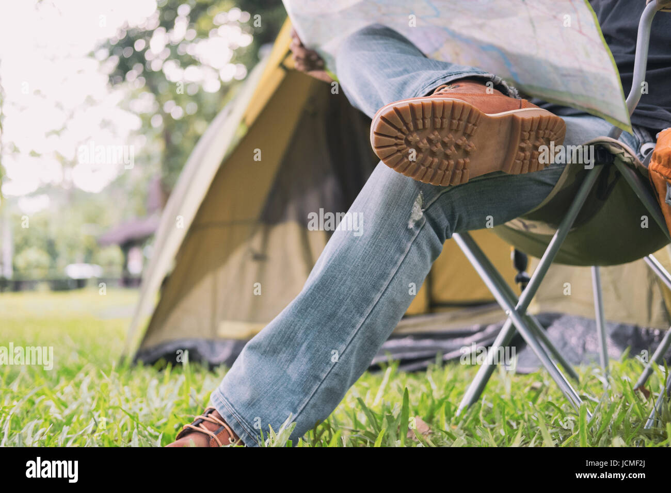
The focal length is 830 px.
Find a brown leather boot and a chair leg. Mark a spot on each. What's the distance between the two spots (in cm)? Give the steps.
Brown leather boot: at (463, 133), depth ≈ 119.2 cm
Chair leg: at (527, 299), depth ≈ 149.4 cm
Difference in the image plane ≈ 30.6 cm
Depth difference = 149.4 - 119.2 = 30.2 cm
Straight-line distance = √(difference in the image plane² + depth difference²) = √(30.6² + 30.2²) = 43.0 cm
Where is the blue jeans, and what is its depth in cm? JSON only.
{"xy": [372, 257], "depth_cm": 122.9}
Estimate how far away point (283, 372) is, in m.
1.22
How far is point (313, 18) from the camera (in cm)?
163.8
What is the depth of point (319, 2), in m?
1.60
